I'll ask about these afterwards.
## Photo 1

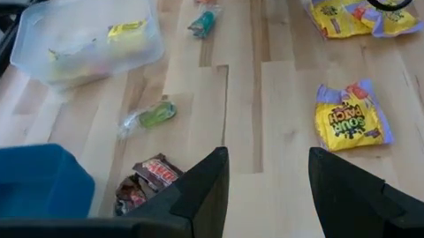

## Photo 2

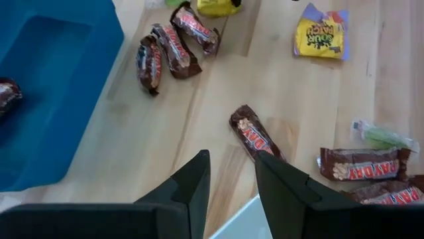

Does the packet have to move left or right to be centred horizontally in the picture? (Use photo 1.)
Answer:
left
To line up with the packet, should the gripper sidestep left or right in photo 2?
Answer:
right
